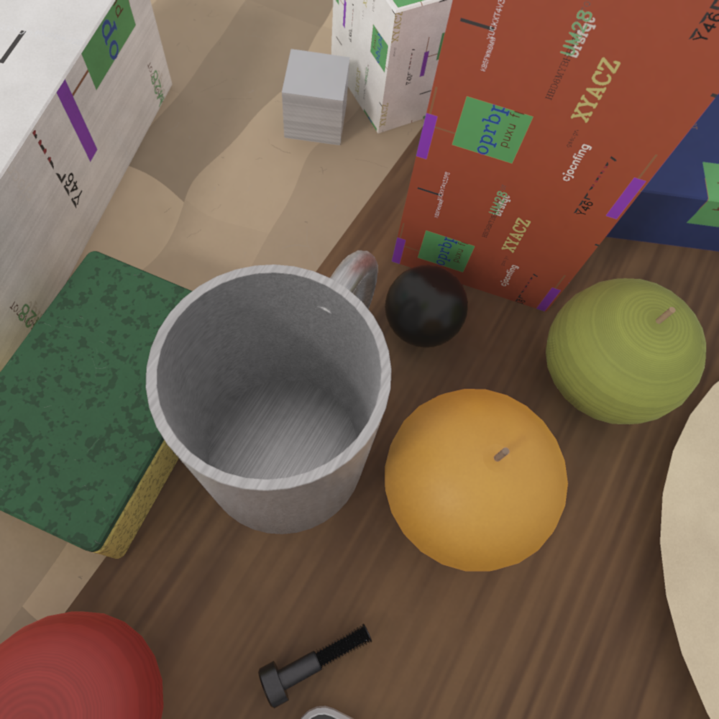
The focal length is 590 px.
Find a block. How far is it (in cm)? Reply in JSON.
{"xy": [315, 96], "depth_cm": 31.6}
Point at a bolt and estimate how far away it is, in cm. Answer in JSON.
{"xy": [306, 666], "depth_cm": 22.8}
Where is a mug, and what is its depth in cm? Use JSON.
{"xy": [274, 389], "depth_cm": 27.9}
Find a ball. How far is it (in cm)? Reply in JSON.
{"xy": [426, 305], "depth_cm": 26.5}
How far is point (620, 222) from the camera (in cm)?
32.1
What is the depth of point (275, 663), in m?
0.235
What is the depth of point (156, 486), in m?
0.252
